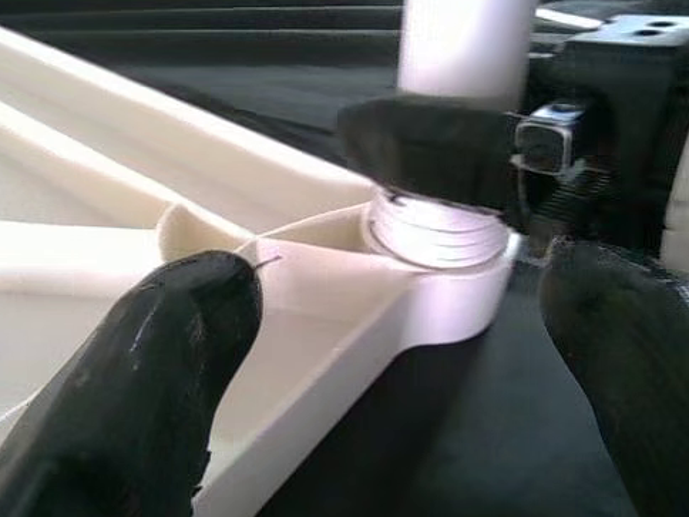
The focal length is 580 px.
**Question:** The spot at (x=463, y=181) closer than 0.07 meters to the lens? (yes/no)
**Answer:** no

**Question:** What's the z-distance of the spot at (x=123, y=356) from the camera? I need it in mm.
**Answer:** about 66 millimeters

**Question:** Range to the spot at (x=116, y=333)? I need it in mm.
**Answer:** about 69 millimeters

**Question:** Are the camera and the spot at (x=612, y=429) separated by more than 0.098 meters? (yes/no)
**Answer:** no

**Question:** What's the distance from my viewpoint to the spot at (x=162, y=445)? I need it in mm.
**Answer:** about 63 millimeters

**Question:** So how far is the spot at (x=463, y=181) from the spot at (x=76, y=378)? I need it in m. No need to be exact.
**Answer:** about 0.10 meters

